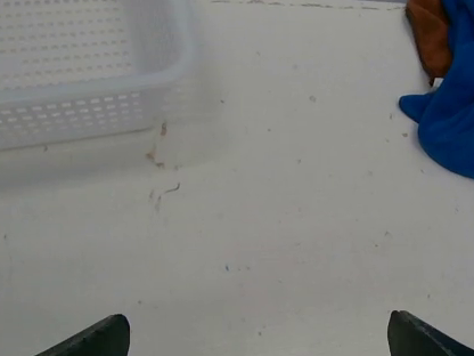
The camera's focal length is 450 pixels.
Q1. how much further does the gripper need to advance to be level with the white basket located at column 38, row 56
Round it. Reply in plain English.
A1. Roughly 35 centimetres.

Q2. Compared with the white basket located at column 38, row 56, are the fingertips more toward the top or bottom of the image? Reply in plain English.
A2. The fingertips are closer to the bottom edge than the white basket located at column 38, row 56.

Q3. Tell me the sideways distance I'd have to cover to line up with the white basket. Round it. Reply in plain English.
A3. It's 23 centimetres left.

